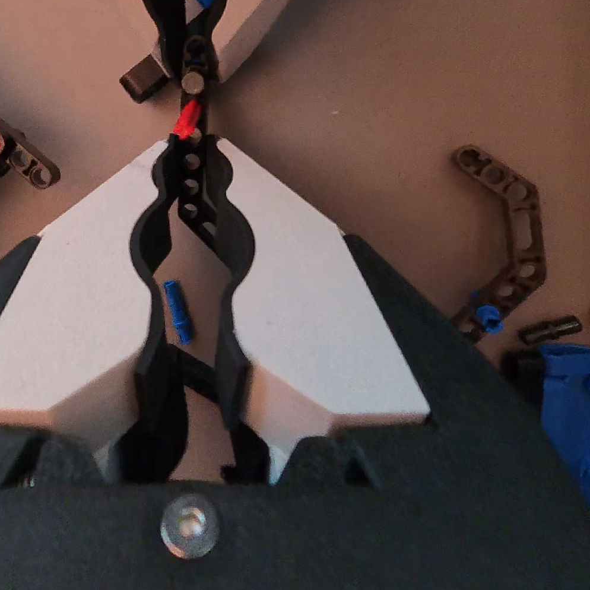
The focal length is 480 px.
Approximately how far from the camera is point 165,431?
0.623 ft

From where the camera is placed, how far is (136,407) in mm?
73

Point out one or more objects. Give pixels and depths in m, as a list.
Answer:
- grey worktop [365,67]: 0.140 m
- red pin [186,120]: 0.119 m
- black holed beam [191,187]: 0.130 m
- bent black beam [513,227]: 0.150 m

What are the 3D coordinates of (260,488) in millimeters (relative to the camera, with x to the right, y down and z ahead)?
(-5, 20, 58)

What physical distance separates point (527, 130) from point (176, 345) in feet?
0.446

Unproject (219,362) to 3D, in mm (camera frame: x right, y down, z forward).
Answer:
(-14, 10, 81)

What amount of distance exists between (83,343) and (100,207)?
0.036 metres

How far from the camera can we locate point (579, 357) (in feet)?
0.568

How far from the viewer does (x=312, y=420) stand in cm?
7.1

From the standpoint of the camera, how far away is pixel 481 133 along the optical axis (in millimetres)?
148

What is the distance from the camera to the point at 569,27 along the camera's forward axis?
135 mm

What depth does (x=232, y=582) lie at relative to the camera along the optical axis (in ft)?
0.169

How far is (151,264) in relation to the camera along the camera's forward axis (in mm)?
100
